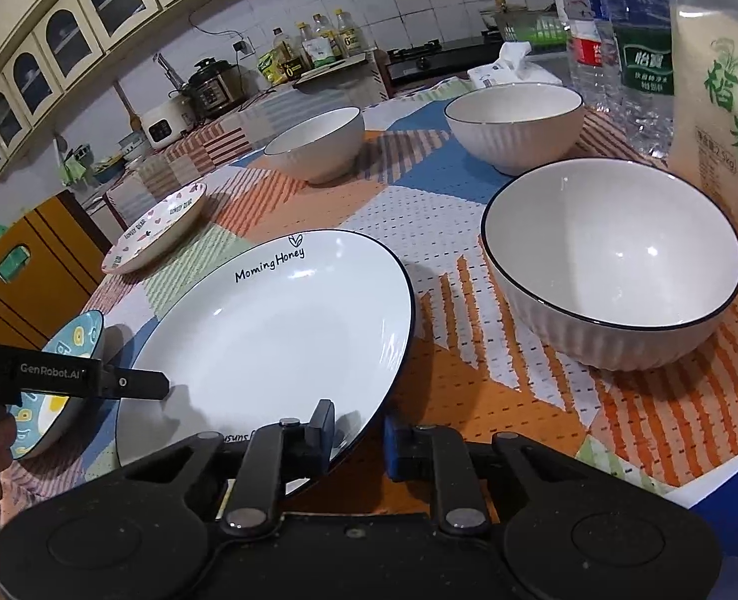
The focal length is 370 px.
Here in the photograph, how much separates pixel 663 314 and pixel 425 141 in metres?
0.339

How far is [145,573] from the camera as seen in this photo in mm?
34

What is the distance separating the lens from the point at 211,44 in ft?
4.501

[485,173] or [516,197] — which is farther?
[485,173]

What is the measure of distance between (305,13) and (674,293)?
1.811 metres

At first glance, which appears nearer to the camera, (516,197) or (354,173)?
(516,197)

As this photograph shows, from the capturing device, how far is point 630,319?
148 millimetres

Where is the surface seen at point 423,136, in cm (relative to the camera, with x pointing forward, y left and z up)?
(41.7, -6.6, 19.7)

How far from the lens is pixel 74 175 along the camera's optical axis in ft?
5.281

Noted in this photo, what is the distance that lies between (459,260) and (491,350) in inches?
3.07

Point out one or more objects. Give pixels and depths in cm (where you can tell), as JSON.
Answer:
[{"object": "rice bag", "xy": [719, 96]}, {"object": "pink-patterned plate", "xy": [160, 226]}, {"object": "teal fried-egg plate", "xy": [44, 410], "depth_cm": 29.2}, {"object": "large white plate", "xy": [279, 330], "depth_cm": 23.5}, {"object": "yellow cabinet", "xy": [25, 276]}, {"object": "kitchen counter", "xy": [224, 139], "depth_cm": 132.0}]

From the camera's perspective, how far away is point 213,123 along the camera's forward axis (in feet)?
4.325

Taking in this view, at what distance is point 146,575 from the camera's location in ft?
0.112

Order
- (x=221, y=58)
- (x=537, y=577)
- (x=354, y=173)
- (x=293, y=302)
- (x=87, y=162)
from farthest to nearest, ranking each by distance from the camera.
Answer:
(x=87, y=162)
(x=221, y=58)
(x=354, y=173)
(x=293, y=302)
(x=537, y=577)

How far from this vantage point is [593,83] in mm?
321

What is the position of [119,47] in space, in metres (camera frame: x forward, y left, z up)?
(1.131, 1.122, 1.203)

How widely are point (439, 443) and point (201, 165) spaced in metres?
1.606

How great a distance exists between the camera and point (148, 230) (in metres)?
0.540
